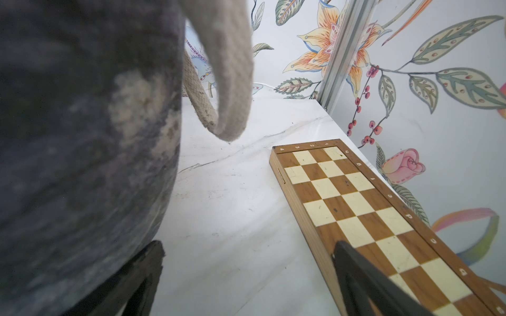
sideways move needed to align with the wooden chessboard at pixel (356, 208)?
right by 12.1 cm

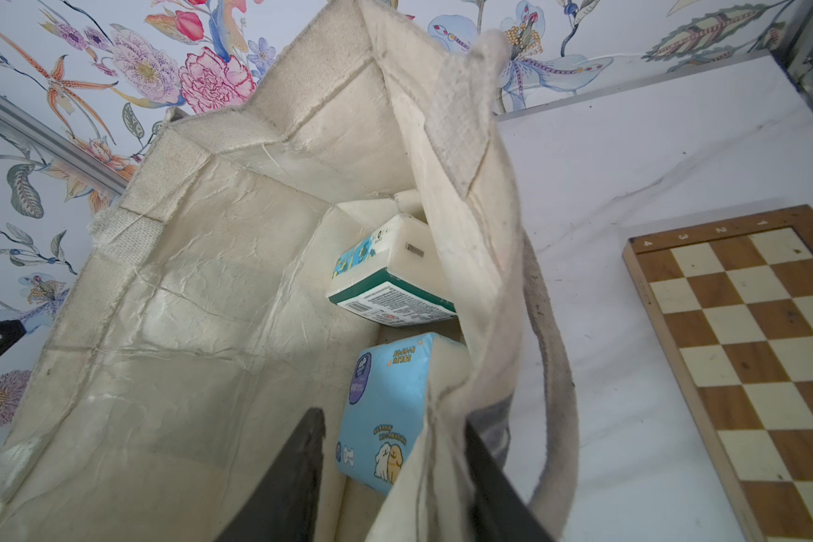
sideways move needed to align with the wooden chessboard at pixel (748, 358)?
right by 26.0 cm

